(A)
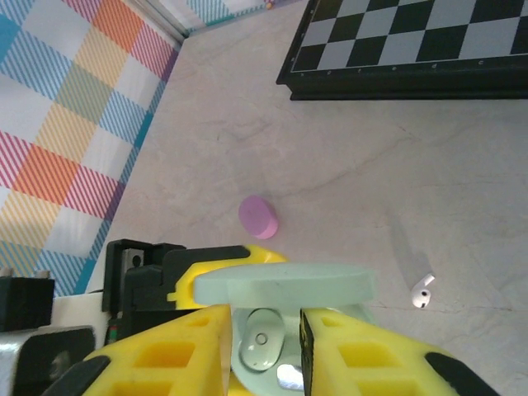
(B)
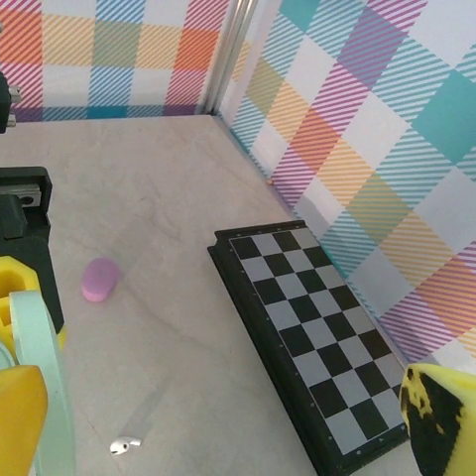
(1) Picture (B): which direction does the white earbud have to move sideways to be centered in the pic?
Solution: right
